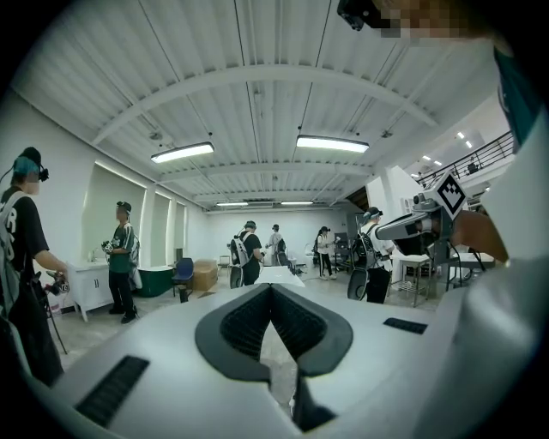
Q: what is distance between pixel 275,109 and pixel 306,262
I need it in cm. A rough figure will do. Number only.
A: 510
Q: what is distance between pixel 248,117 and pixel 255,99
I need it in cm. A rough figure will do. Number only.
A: 33
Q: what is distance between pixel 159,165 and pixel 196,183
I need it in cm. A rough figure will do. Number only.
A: 133
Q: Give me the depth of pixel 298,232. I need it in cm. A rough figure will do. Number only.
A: 518
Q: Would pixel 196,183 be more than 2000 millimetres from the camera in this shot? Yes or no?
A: Yes.
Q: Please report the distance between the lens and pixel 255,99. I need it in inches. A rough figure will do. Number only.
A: 50
